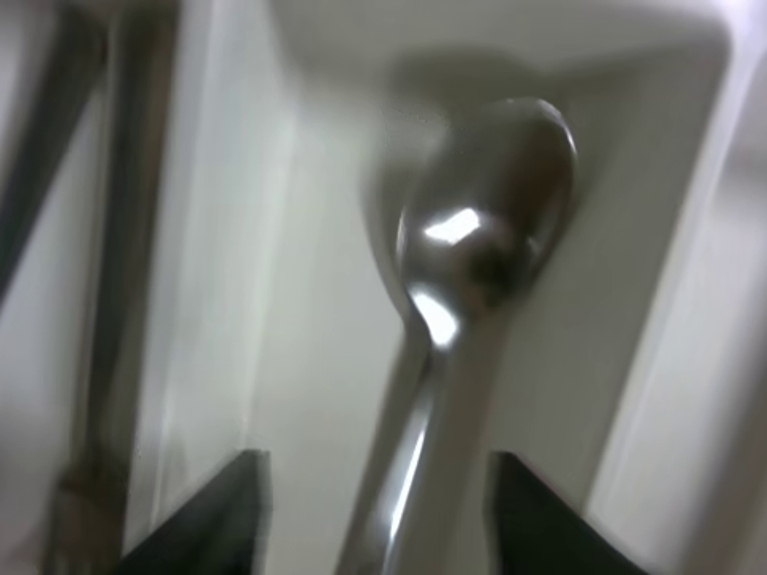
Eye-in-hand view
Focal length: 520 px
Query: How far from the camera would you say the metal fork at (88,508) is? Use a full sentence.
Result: The camera depth at the metal fork at (88,508) is 158 mm.
